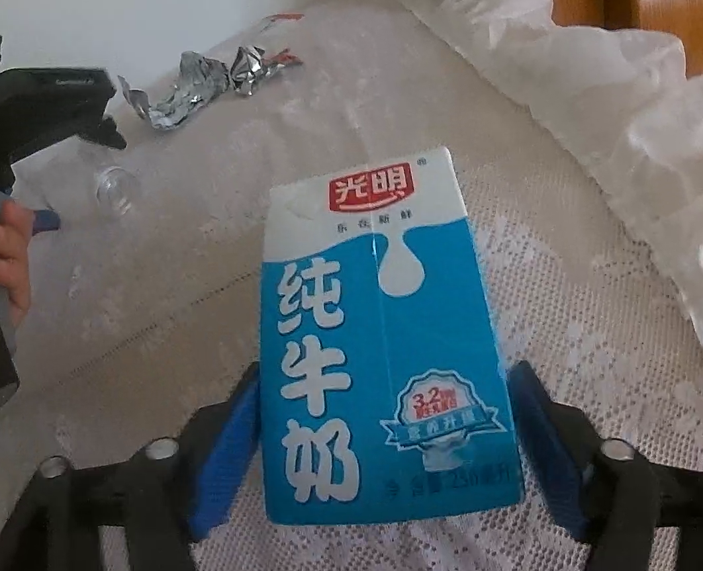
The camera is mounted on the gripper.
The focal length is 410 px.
- sensor-to-spot at pixel (206, 452) distance: 7.9 centimetres
- the spot at pixel (258, 300) z distance from camera: 17.0 centimetres
- farthest of the spot at pixel (198, 511) and the spot at pixel (171, 433): the spot at pixel (171, 433)
- the spot at pixel (491, 459) camera depth: 8.3 centimetres
- the spot at pixel (303, 32) camera distance: 28.3 centimetres
- measured depth of the spot at pixel (130, 114): 31.2 centimetres
